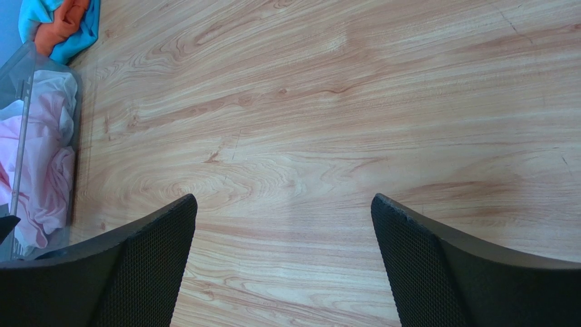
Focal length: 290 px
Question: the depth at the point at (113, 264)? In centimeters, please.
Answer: ~7.8 cm

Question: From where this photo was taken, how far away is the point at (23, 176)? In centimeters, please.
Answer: ~47.1 cm

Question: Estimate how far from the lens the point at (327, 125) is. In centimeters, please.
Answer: ~25.2 cm

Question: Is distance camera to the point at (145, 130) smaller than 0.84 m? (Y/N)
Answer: Y

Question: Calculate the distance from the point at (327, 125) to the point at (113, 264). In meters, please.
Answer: ~0.201 m

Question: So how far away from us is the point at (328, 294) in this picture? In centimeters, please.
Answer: ~23.2 cm

